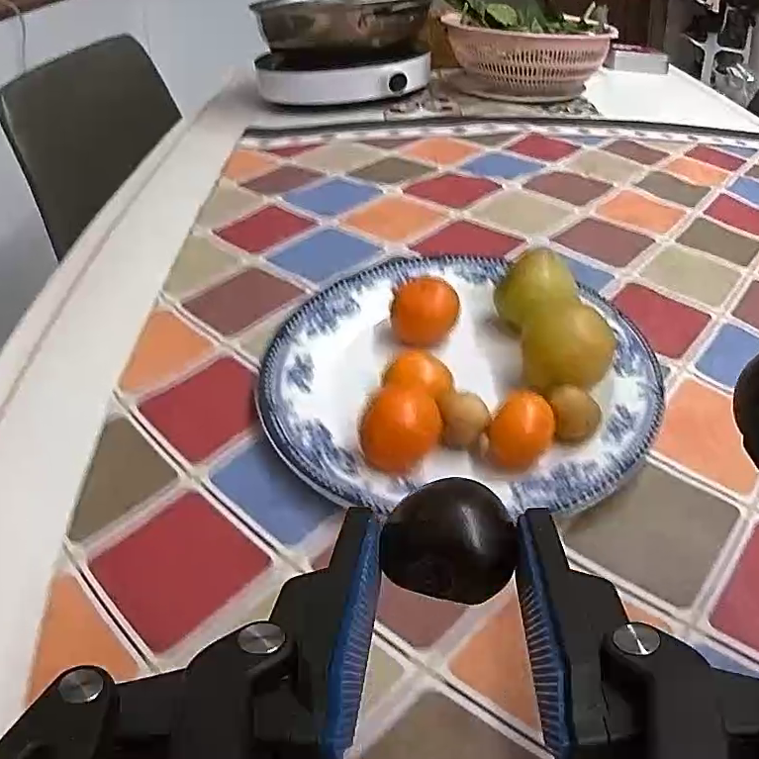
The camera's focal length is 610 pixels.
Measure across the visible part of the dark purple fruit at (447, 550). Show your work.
True size ≈ 2.5 cm
Opposite edges: (436, 599), (465, 480)
Apparent size = √((465 - 436)² + (599 - 480)²) = 122 px
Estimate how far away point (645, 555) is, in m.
0.249
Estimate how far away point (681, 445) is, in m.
0.298
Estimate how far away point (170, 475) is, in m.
0.279
